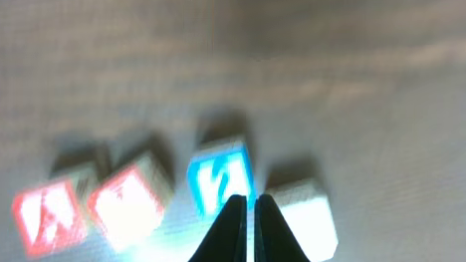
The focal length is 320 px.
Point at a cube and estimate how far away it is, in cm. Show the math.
Pixel: (129, 201)
Edges: (100, 227), (168, 179)
Apparent size = sqrt((168 - 100)^2 + (227 - 179)^2) = 83 px
Real size: about 4.2 cm
Distance from the camera = focal length * real size / apparent size = 320 * 4.2 / 83 = 16.2 cm
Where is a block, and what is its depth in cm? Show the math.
Pixel: (220, 172)
Edges: (189, 185), (251, 170)
Apparent size = sqrt((251 - 189)^2 + (185 - 170)^2) = 64 px
Real size: about 3.2 cm
Distance from the camera = focal length * real size / apparent size = 320 * 3.2 / 64 = 16.0 cm
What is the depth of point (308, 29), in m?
0.191
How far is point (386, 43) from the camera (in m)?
0.193
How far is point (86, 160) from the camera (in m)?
0.188
